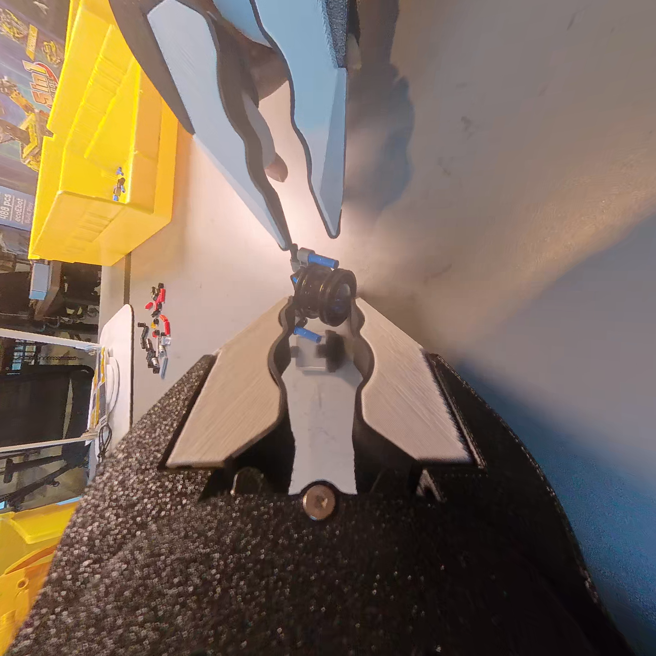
1. how far is the spot at pixel <500, 71> from the spot at pixel <631, 625> in real life
Give it in centimeters. Just the number.
21
2. Is the spot at pixel <634, 424> at less than 20 cm from the camera? Yes or no?
Yes.
3. What is the distance between the camera and the spot at pixel <631, 625>? Give it in centimeters. Just the number.
8
4. Range to the spot at pixel <311, 125>? Give it in centimeters. Just the number.
12
5. Compare the depth of the spot at pixel <500, 71> and the spot at pixel <143, 407>. Which is farther?
spot at pixel <143, 407>
6. How far is the spot at pixel <634, 424> from the spot at pixel <143, 407>? Give it in centimeters. Just the number.
43
7. Estimate the distance between the camera and the spot at pixel <503, 82>. Give it in centimeters. Just the number.
12
8. What's the camera's distance to the spot at pixel <476, 4>? Give it in centimeters. Just the number.
13
